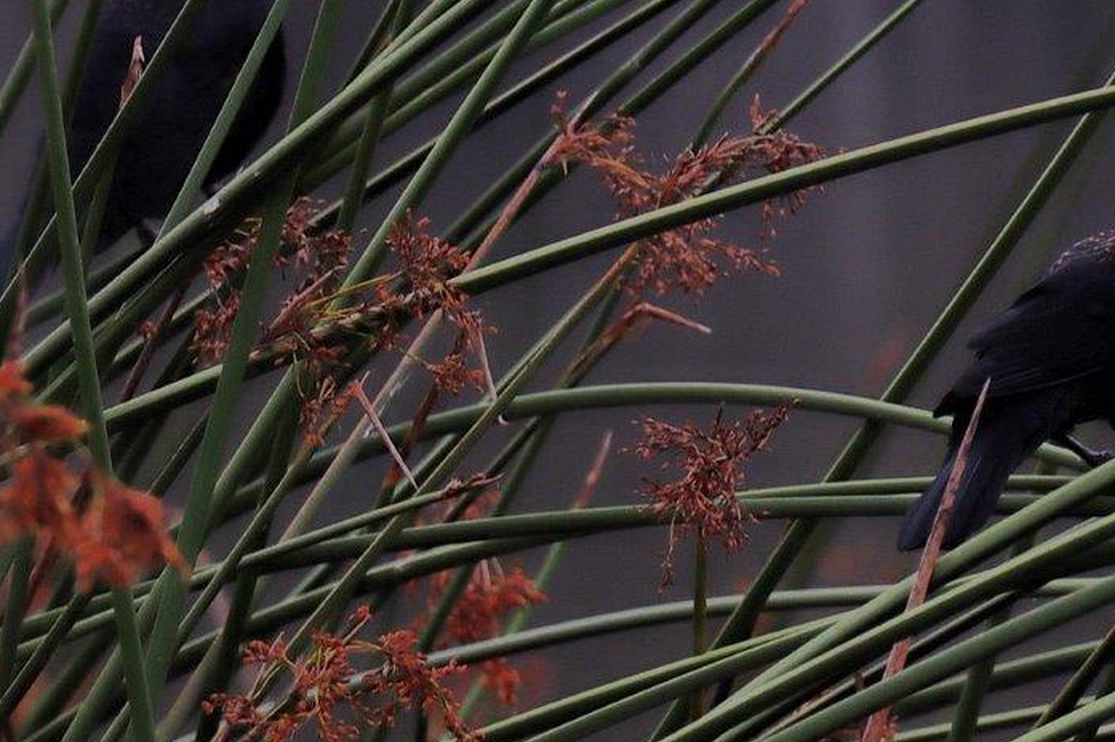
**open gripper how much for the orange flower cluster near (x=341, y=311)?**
Around 88 millimeters, I'd say.

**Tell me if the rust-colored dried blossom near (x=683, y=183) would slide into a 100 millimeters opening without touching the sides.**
yes

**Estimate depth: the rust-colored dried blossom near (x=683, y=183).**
Estimated at 893 millimeters.

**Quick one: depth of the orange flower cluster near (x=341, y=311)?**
Its depth is about 884 millimeters.

